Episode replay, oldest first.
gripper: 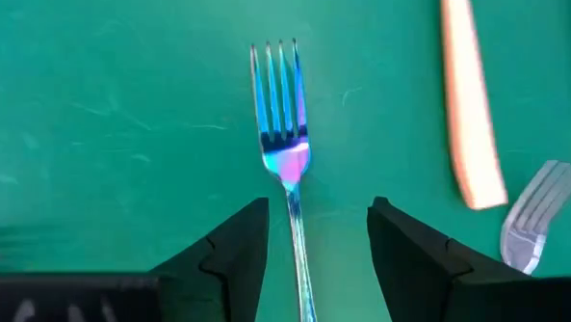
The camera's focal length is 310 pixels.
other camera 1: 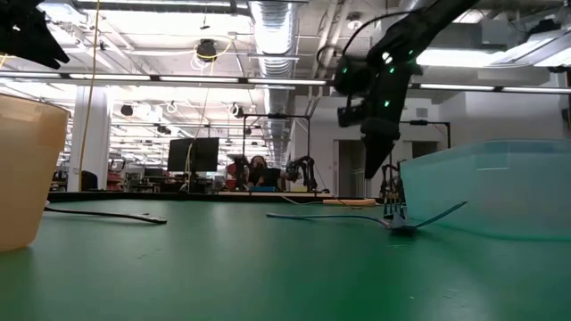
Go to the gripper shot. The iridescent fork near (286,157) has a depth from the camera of 6.3 inches.
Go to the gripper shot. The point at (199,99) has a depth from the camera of 6.1 inches.
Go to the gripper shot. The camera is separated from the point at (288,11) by 6.1 inches.
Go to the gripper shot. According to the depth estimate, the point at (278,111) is 6.2 inches from the camera.
